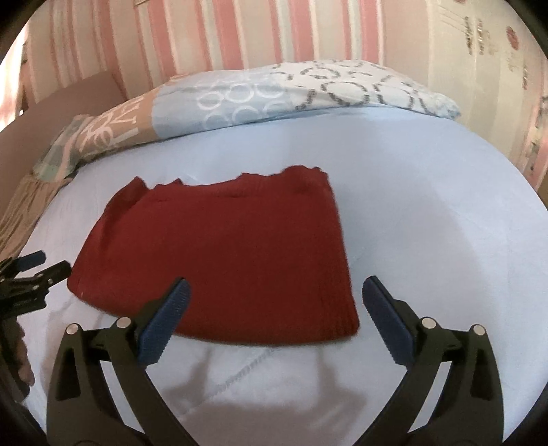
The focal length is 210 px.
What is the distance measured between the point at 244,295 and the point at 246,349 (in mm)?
58

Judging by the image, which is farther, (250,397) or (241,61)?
(241,61)

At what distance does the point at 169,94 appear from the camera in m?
0.631

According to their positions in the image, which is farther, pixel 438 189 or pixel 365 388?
pixel 438 189

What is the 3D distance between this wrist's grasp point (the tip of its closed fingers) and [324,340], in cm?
9.9

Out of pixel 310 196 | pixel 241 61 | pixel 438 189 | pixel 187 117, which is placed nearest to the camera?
pixel 310 196

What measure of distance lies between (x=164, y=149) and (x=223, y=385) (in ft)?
2.163

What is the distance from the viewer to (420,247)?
0.788ft

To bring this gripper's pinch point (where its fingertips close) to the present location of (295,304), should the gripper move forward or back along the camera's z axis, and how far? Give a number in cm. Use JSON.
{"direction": "forward", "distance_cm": 6.6}

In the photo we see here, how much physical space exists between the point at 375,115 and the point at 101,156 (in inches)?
46.66

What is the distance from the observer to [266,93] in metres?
0.593

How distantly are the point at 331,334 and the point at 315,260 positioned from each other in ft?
0.270

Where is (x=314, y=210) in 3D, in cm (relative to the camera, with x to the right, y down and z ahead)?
(5.3, -1.1, 27.1)

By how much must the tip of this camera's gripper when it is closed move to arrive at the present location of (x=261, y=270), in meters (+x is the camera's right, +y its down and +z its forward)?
(-0.015, 0.020, 0.099)

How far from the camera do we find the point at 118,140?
2.117ft

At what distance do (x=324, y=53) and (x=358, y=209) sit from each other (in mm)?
1503

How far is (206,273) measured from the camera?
0.229 m

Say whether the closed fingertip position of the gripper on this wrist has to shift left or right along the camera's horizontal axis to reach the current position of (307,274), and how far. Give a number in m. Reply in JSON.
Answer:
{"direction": "right", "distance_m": 0.034}

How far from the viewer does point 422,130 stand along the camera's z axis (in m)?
0.503

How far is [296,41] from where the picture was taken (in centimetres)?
111.9

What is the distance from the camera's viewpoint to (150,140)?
2.185ft

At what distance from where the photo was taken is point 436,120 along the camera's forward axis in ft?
1.889

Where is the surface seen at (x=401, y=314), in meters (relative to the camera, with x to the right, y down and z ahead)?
(0.053, 0.039, 0.070)

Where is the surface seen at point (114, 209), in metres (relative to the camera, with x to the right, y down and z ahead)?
(-0.299, -0.018, 0.315)

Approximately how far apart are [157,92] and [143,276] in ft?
2.605

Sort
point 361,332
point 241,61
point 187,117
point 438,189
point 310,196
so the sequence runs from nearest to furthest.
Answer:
1. point 361,332
2. point 310,196
3. point 438,189
4. point 187,117
5. point 241,61
